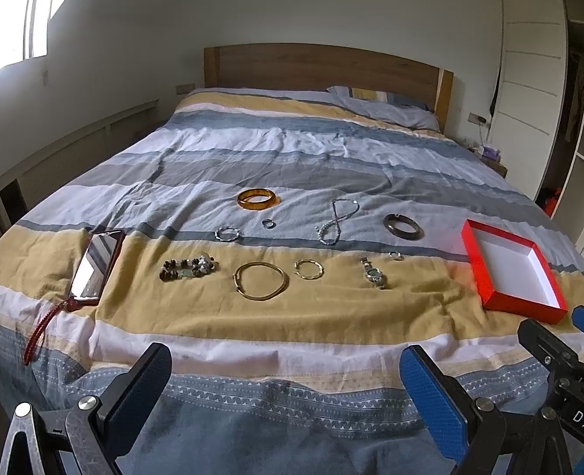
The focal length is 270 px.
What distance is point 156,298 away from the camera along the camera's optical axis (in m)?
0.31

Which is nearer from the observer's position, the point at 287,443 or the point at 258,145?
the point at 287,443

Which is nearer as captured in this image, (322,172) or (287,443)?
(287,443)

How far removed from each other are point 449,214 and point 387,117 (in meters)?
1.25

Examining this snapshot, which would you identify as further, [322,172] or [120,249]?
[322,172]

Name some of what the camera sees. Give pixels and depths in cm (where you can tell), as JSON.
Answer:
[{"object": "phone", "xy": [95, 265], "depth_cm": 35.5}, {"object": "bead necklace", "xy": [337, 222]}, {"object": "watch", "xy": [375, 272], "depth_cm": 37.0}, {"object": "bed", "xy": [280, 145], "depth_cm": 84.9}]

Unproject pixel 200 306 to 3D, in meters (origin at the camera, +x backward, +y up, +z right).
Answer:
(-0.309, -0.083, -0.113)

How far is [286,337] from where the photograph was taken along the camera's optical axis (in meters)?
0.27

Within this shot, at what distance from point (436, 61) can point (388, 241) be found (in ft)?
6.56

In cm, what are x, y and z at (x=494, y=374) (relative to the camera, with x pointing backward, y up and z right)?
(-22.0, -15.3, 24.4)

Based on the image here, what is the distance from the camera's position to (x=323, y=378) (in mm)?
232

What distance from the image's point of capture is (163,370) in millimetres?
90

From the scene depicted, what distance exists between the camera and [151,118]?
1.85m

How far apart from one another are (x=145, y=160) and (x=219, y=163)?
27.2 centimetres

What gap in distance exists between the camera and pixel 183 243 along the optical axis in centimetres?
40.7

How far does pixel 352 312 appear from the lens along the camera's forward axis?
0.30 m

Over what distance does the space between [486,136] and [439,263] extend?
2.21 m

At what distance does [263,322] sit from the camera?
284 millimetres
